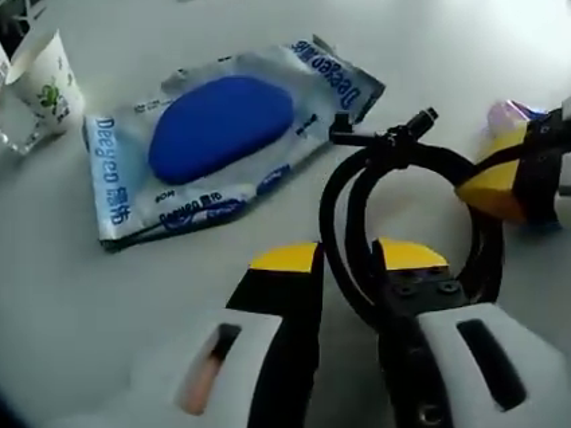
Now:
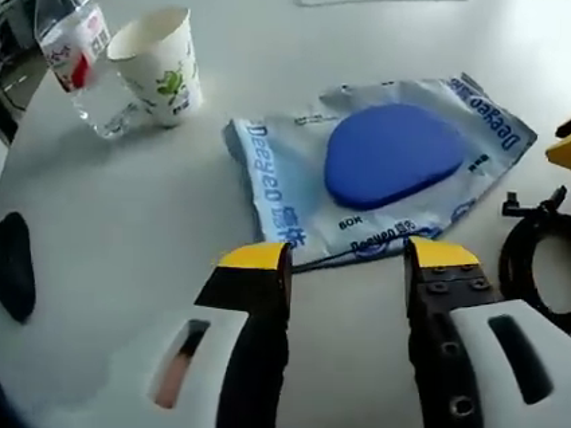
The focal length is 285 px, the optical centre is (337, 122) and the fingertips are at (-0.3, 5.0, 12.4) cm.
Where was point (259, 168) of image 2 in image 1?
[100, 155]
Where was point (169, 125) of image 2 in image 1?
[61, 132]
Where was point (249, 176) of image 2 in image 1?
[90, 163]
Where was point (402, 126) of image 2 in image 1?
[230, 98]
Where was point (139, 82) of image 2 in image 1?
[27, 100]
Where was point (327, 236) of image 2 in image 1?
[144, 210]
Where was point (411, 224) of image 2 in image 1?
[218, 196]
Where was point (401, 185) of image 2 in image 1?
[215, 157]
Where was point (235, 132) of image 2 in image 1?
[86, 127]
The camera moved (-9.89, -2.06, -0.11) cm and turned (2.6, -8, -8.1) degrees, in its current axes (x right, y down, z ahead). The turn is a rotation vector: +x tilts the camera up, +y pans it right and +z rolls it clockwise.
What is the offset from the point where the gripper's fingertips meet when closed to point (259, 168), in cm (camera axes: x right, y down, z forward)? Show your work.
Same point in image 1: (100, 155)
Lens distortion: too large to triangulate
Estimated depth ≈ 17.1 cm
Right of the camera ≈ -4.9 cm
Down from the camera ≈ 2.9 cm
Offset = (right, down, depth) − fingertips = (-4.9, 2.9, 17.1) − (-0.3, 5.0, 12.4) = (-4.6, -2.1, 4.7) cm
Between the fingers? no
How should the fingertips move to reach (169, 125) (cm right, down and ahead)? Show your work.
Same point in image 1: (61, 132)
Lens distortion: too large to triangulate
Estimated depth ≈ 21.1 cm
Right of the camera ≈ -14.2 cm
Down from the camera ≈ 0.3 cm
Offset = (right, down, depth) − fingertips = (-14.2, 0.3, 21.1) − (-0.3, 5.0, 12.4) = (-13.9, -4.7, 8.7) cm
Between the fingers? no
